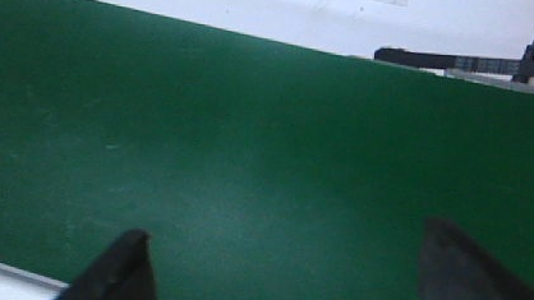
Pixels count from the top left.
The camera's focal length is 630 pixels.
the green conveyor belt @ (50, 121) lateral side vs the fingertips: left
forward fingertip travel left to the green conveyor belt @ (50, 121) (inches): 8
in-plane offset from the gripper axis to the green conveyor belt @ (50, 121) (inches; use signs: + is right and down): -5, 2
